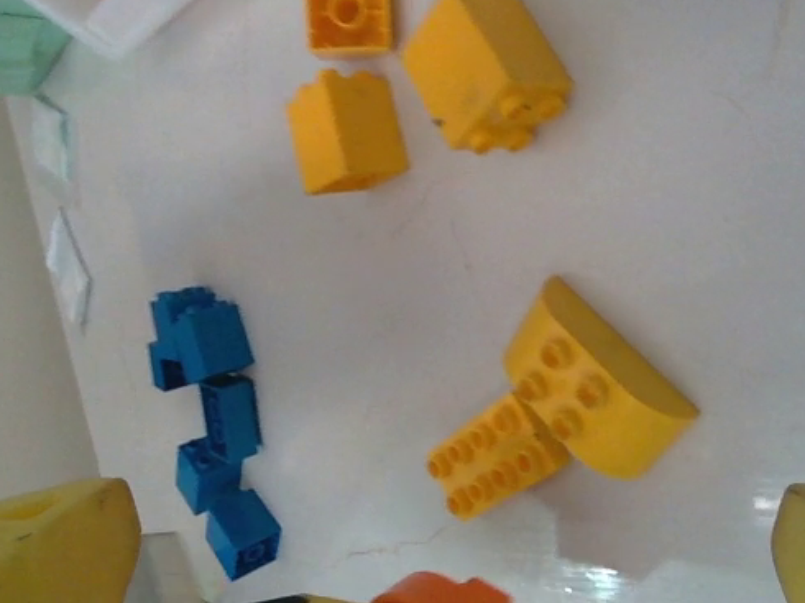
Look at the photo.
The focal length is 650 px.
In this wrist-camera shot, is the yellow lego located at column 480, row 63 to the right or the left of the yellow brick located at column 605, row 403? Left
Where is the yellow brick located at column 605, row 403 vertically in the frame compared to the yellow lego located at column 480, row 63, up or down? Down
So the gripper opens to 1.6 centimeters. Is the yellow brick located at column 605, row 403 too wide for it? Yes
